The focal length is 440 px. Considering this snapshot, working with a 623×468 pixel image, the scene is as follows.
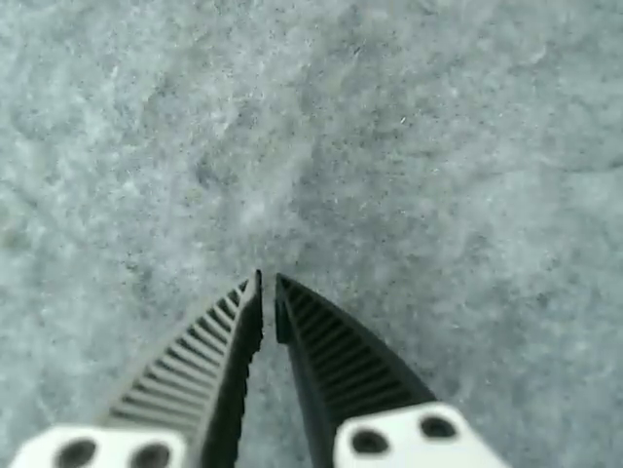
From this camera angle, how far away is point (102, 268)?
144 millimetres

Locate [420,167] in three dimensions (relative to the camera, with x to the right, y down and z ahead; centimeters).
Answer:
(3.8, -2.3, 15.0)

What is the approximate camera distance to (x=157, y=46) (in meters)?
0.16

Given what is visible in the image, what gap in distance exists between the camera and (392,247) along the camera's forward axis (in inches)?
5.65

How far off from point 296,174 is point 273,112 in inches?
0.96

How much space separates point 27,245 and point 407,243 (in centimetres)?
12.5

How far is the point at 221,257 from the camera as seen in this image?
0.14m

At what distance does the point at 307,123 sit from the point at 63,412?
4.75 inches

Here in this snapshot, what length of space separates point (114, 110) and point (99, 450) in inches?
4.81

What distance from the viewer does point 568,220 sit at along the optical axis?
145 mm

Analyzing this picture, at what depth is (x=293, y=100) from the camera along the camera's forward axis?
0.511 feet

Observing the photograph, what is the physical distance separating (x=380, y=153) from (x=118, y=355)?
0.352ft

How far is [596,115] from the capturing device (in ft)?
0.50

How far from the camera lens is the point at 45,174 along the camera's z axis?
5.95 inches

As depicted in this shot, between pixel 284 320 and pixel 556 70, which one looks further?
pixel 556 70

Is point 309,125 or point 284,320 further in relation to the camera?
point 309,125

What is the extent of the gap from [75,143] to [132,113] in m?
0.02

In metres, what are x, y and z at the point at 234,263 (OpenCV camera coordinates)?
(-0.025, 0.009, 0.143)

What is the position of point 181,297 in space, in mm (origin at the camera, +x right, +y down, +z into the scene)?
(-41, 20, 141)

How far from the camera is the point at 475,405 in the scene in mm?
133
